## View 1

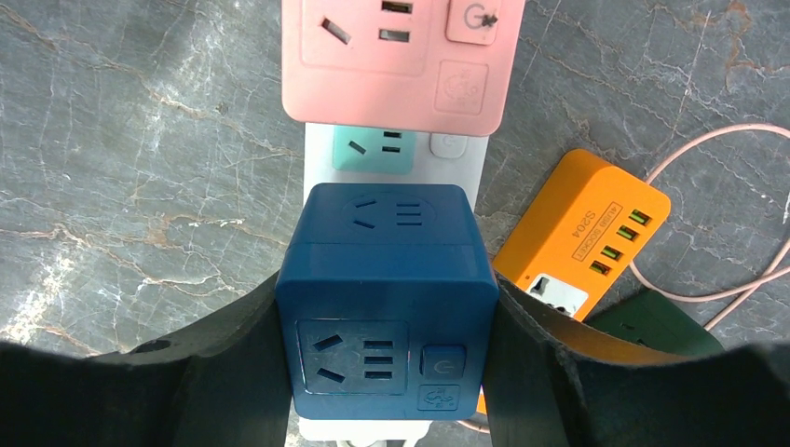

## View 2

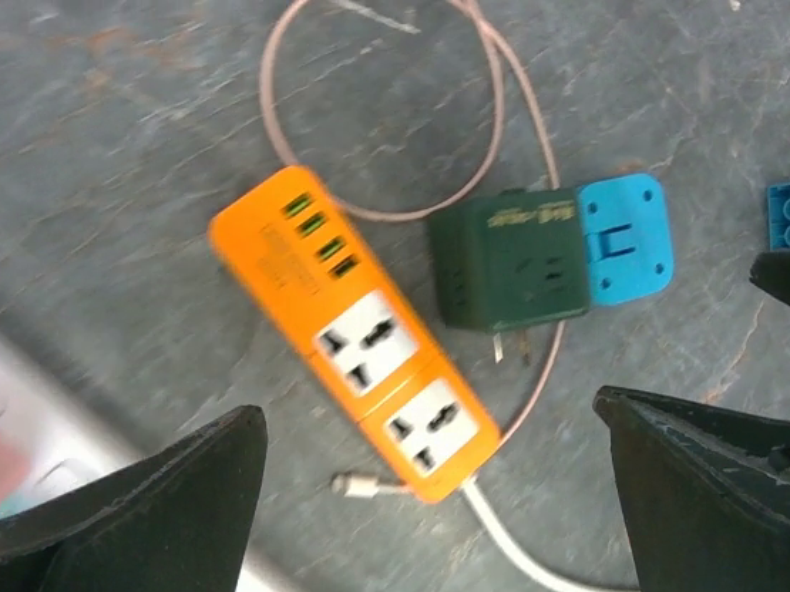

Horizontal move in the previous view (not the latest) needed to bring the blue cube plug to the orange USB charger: right.
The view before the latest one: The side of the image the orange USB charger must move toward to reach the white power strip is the left.
